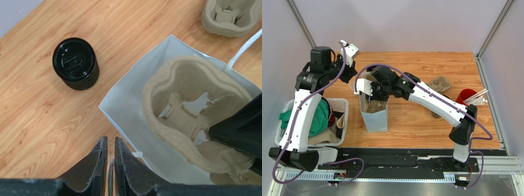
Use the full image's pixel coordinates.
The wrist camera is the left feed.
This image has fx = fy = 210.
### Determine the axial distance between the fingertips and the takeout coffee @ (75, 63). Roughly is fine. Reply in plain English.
The forward distance from the fingertips along the gripper's pointing direction to the takeout coffee @ (75, 63) is 0.29 m.

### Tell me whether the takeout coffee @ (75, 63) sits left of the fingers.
Yep.

